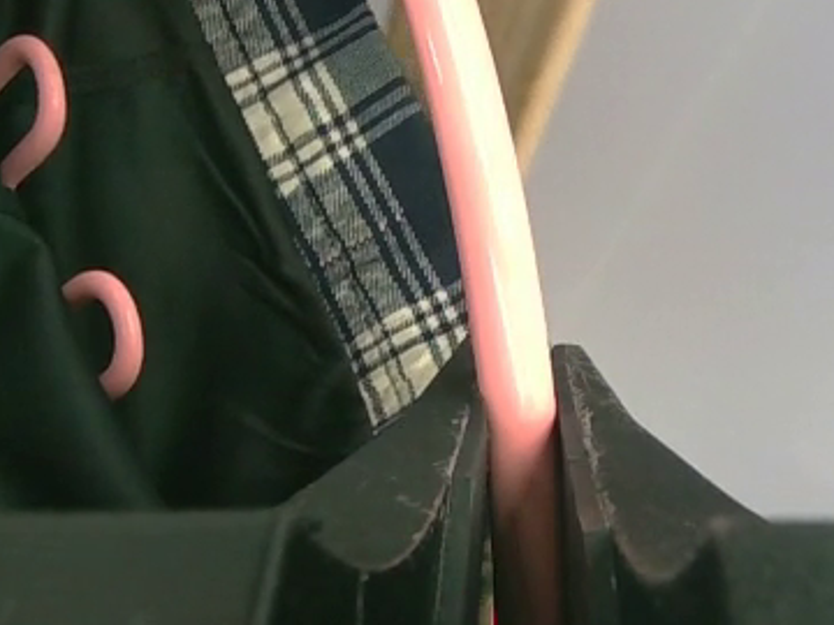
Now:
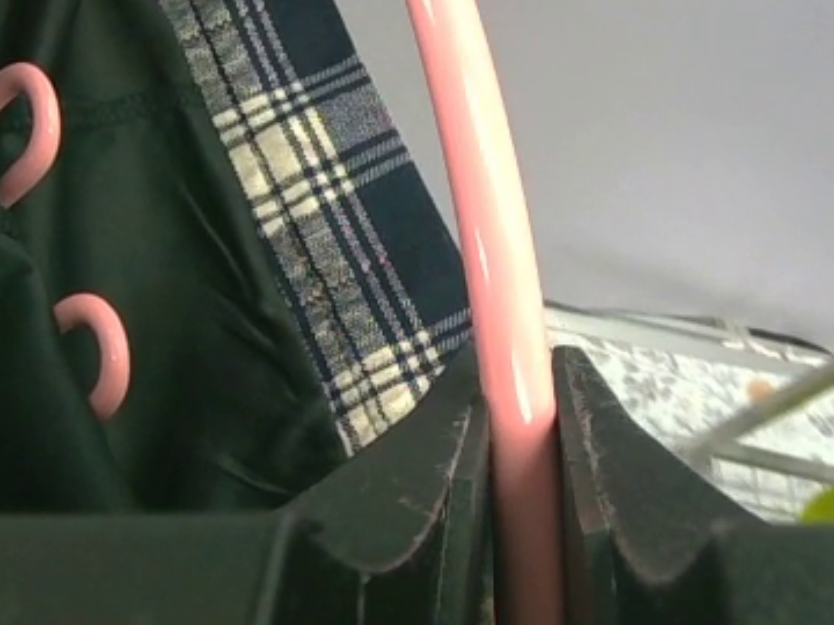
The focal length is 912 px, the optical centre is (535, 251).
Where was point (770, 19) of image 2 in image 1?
out of view
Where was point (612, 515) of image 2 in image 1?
on the gripper
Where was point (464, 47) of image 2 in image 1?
moved
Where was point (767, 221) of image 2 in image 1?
out of view
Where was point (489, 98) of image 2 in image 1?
moved
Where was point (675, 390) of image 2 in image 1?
out of view
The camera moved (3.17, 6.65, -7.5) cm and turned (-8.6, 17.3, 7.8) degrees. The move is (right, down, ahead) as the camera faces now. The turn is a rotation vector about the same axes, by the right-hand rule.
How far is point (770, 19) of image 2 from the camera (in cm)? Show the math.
In image 1: out of view, so can't triangulate
Estimated depth: about 58.6 cm
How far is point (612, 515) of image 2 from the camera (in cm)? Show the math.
In image 1: it moves with the camera, so can't triangulate
Estimated depth: about 7.8 cm
